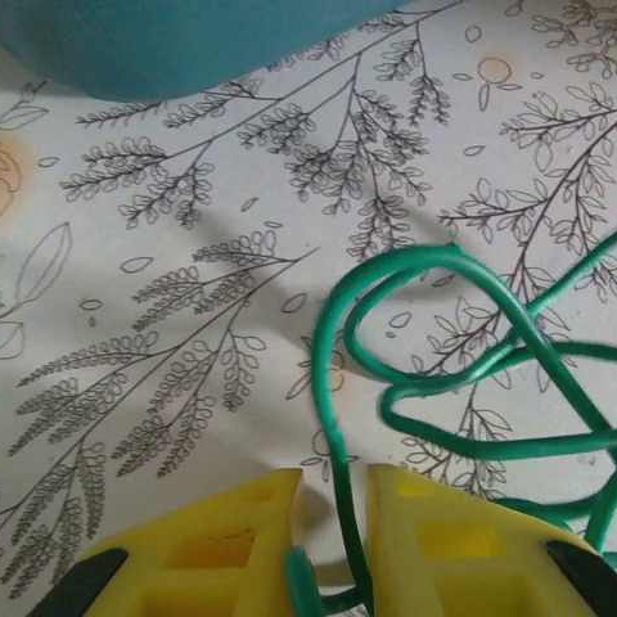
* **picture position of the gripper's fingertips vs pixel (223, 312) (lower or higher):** lower
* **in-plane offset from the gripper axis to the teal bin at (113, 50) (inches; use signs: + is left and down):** [+2, -3]
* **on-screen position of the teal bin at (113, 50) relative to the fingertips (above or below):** above
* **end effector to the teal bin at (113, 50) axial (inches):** 2
